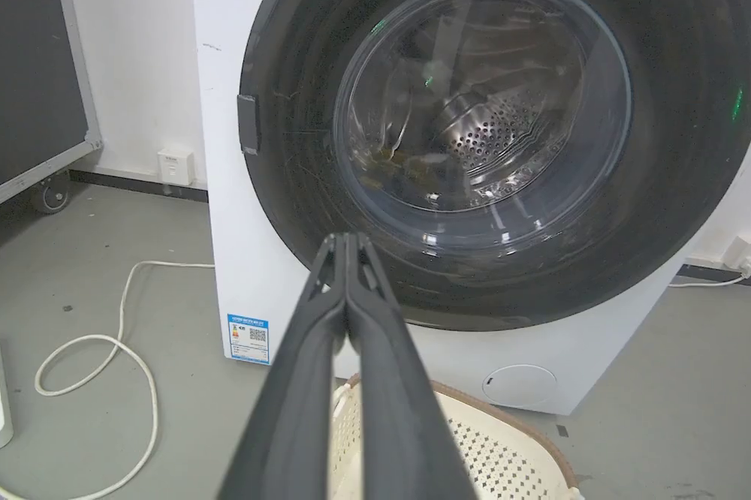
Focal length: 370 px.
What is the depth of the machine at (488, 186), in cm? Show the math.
Actual size ~ 56.3 cm
Endpoints: (209, 186), (728, 186)
Size in the image = 728 - 209 = 519 px
Distance from the camera = focal length * actual size / size in the image = 370 * 56.3 / 519 = 40.1 cm
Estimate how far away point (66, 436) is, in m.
0.539
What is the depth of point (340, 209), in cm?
45.3
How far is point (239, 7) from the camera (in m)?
0.361
